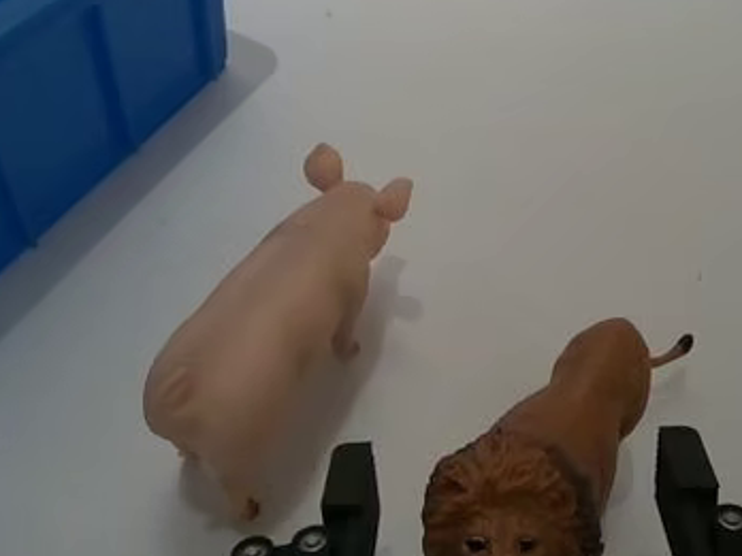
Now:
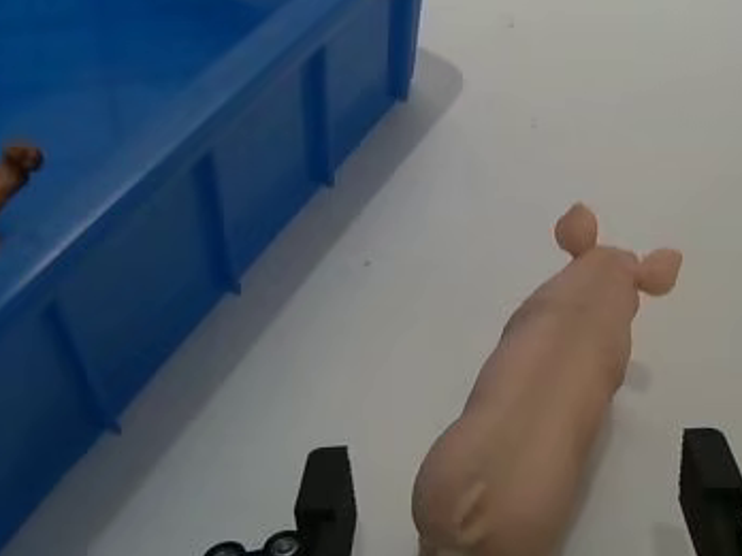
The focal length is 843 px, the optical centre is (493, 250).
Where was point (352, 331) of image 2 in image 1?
[143, 278]
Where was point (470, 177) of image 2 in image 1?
[273, 144]
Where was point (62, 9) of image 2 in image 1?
out of view
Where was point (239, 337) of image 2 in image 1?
[34, 287]
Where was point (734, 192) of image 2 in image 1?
[525, 149]
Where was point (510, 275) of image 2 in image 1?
hidden
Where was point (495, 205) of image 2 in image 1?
[294, 167]
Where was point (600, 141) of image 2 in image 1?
[402, 110]
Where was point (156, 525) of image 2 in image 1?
out of view
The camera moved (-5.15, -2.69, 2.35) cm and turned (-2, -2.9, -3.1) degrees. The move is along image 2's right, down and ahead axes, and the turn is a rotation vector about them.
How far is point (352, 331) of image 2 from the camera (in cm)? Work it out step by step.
Same point in image 1: (143, 278)
Lens distortion: small
Corrected for the turn = (143, 278) rotated by (2, 2.9, 3.1) degrees = (192, 231)
Shift in x = 192 − 352 = -160 px
Pixels from centre = 192 − 493 = -301 px
Depth = (focal length × move right − pixels from centre × move ahead) ÷ shift = (843 × (-5.15) − (-301) × 2.35) ÷ (-160) = (-4341.45 − (-707.35)) ÷ (-160) = -3634.1 ÷ (-160) = 22.7 cm
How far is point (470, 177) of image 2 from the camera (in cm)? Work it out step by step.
Same point in image 1: (273, 144)
Lens distortion: small
Corrected for the turn = (273, 144) rotated by (2, 2.9, 3.1) degrees = (324, 105)
Shift in x = 324 − 470 = -146 px
Pixels from centre = 324 − 493 = -169 px
Depth = (focal length × move right − pixels from centre × move ahead) ÷ shift = (843 × (-5.15) − (-169) × 2.35) ÷ (-146) = (-4341.45 − (-397.15)) ÷ (-146) = -3944.3 ÷ (-146) = 27.0 cm
